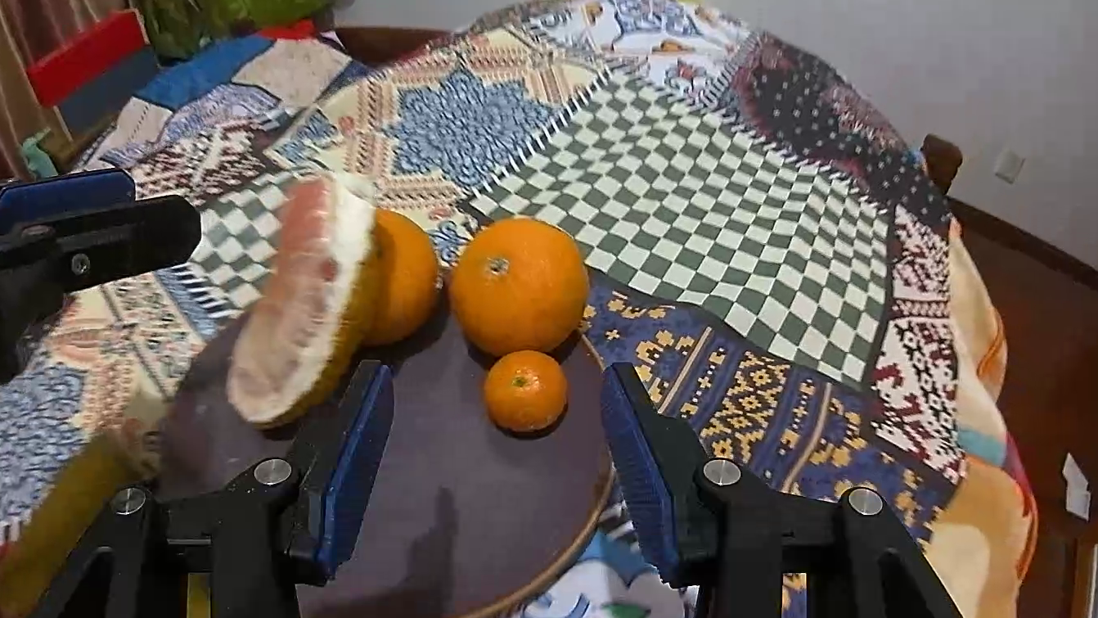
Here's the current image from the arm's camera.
Edge to edge, how wide is the small orange at (528, 384)?
33 millimeters.
how far is it the small orange at (528, 384) to the dark round plate at (477, 513)
55 millimeters.
